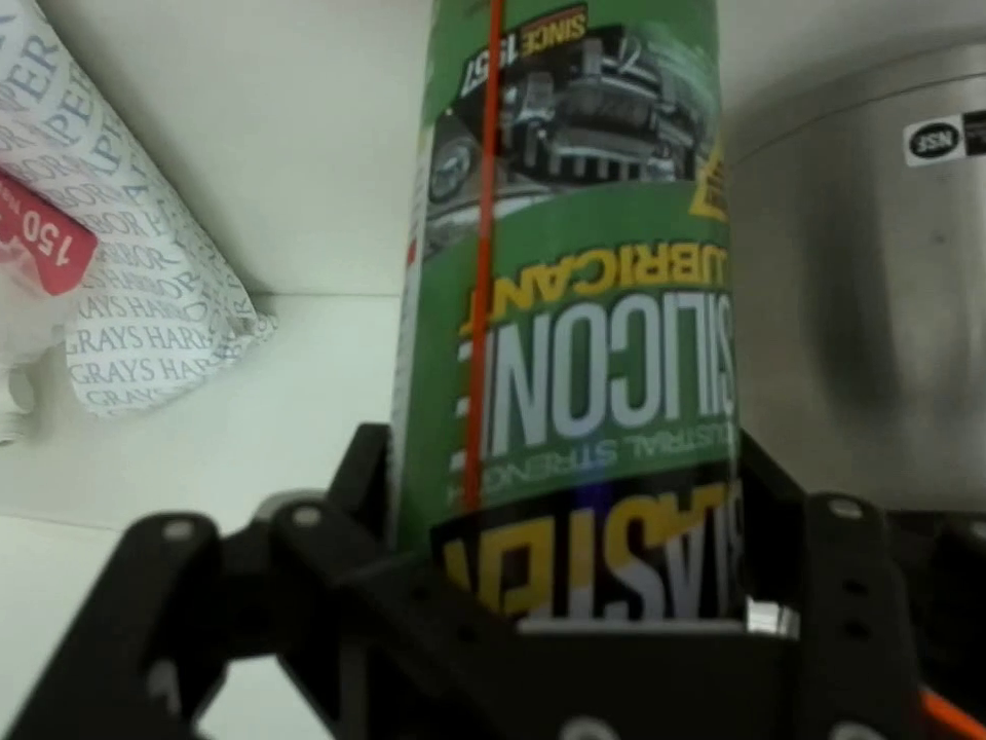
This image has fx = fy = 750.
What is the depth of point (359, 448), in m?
0.14
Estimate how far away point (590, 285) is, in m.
0.12
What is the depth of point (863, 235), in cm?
20.3
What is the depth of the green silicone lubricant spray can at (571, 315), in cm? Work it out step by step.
True span ~ 5.8 cm
Edges: (401, 315), (731, 315)
Apparent span = 731 - 401 = 330 px
Depth = focal length * true span / apparent span = 750 * 5.8 / 330 = 13.2 cm
